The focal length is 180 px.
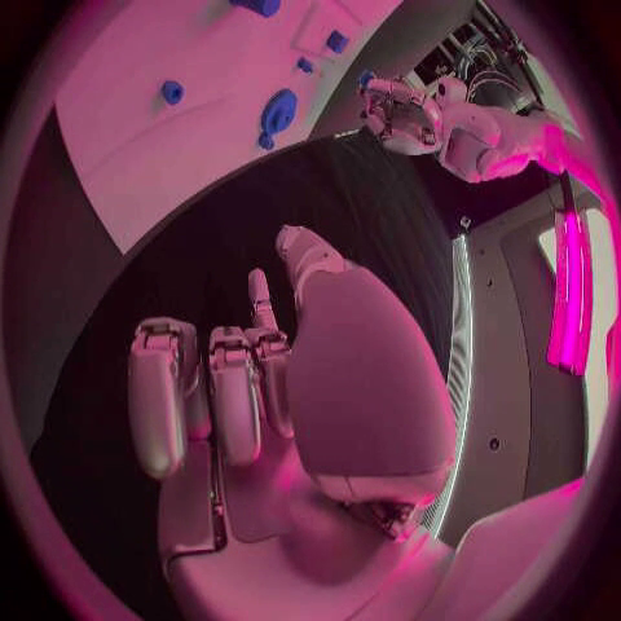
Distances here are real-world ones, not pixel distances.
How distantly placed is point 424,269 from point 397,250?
1.246 feet

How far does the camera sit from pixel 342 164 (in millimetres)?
856

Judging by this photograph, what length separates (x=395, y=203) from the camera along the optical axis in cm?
108.3

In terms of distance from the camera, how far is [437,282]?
124.3 centimetres

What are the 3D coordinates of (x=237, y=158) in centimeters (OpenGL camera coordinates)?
(-10.3, 18.2, -21.0)

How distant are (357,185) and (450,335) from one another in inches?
52.85

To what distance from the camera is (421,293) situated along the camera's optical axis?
104.9cm

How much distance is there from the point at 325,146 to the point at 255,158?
80.9 centimetres

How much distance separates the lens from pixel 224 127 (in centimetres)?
14.4

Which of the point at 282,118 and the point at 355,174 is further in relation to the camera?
the point at 355,174

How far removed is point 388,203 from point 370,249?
1.485 feet

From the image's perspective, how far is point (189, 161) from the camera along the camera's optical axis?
0.141 meters

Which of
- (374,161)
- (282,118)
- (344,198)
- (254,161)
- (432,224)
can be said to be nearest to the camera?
(282,118)

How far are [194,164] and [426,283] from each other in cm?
141.5

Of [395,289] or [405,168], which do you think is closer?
[395,289]

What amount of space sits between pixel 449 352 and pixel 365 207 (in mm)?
1241

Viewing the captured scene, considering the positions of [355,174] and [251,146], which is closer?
[251,146]

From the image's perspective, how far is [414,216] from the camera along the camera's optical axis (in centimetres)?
122.2

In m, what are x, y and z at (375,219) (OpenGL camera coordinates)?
(0.406, 0.424, -0.912)

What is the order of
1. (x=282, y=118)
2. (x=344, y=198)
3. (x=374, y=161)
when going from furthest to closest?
(x=374, y=161) > (x=344, y=198) > (x=282, y=118)

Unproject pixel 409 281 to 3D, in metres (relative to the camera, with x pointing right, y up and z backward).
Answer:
(0.661, 0.147, -0.989)

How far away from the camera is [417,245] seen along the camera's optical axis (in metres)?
1.143

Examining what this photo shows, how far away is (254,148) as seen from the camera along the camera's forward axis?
22.0cm
